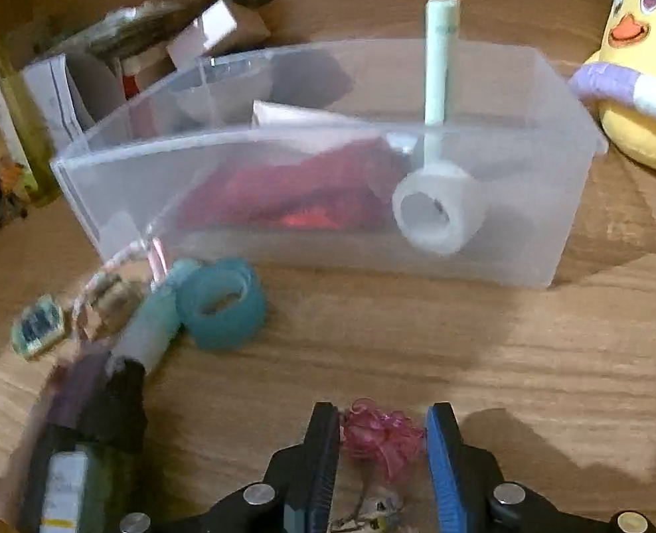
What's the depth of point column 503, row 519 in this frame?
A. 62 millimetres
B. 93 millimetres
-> A
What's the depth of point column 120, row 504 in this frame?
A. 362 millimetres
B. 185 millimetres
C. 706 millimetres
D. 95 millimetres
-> D
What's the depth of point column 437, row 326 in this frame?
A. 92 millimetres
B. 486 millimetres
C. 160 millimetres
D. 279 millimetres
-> C
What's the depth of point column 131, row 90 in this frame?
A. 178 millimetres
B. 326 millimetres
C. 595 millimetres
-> B
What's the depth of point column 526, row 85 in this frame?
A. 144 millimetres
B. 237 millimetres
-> B
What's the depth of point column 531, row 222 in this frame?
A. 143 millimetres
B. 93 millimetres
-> A
